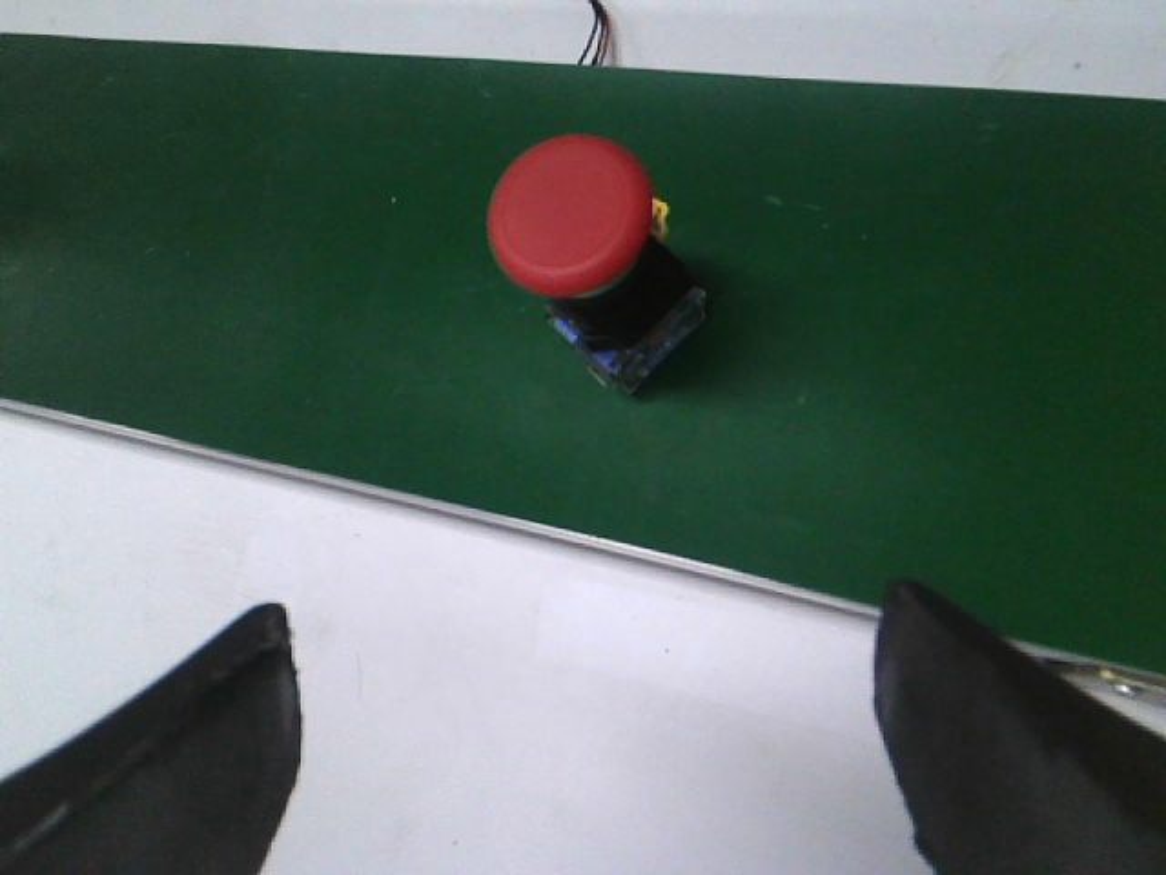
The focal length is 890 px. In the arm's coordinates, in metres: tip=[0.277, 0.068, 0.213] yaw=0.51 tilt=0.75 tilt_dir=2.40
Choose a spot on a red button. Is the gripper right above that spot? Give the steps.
Red button: pixel (569, 223)
Spot straight below the gripper: (755, 700)
Offset right in the image ≈ -0.012 m
Offset up in the image ≈ 0.087 m
Image right, in the arm's axes = (cos(yaw), sin(yaw)) = (cos(0.51), sin(0.51)) = (0.873, 0.488)
Image up, in the arm's axes = (-sin(yaw), cos(yaw)) = (-0.488, 0.873)
Move = offset right × image right + offset up × image up = -0.012 × (0.873, 0.488) + 0.087 × (-0.488, 0.873) = (-0.053, 0.070) m
Goal = tip + move = (0.277, 0.068) + (-0.053, 0.070) = (0.224, 0.138) m
Length of the move = √((-0.053)² + 0.070²) = 0.088 m
Lined up (within 0.02 m)? 0.088 ≥ 0.02, so no
